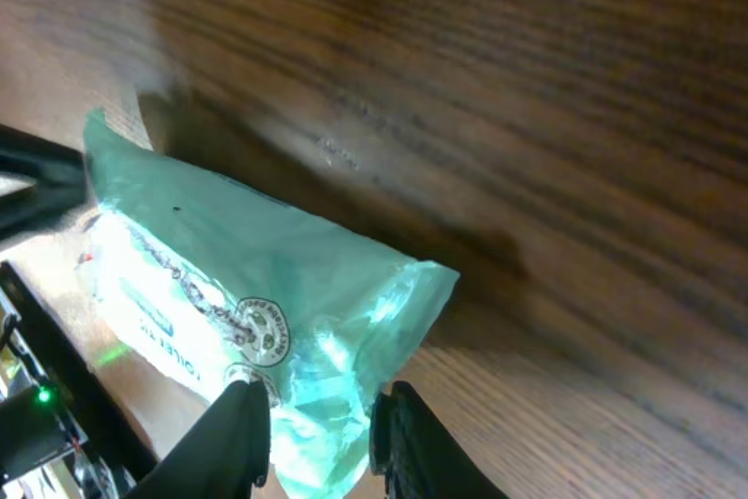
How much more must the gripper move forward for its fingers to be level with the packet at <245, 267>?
2.0 cm
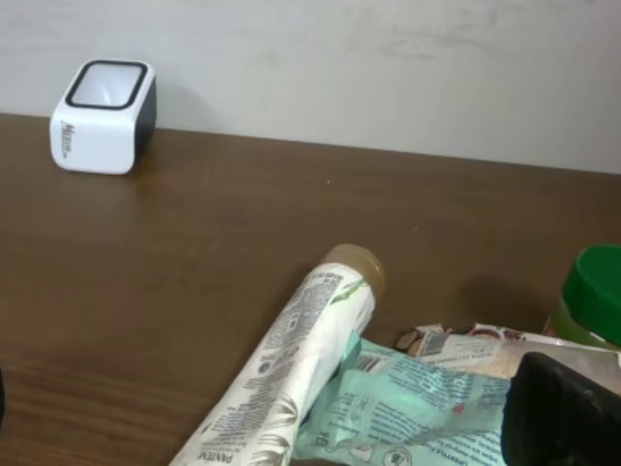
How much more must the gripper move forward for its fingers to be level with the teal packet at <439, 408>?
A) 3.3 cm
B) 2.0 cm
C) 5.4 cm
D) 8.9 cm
D) 8.9 cm
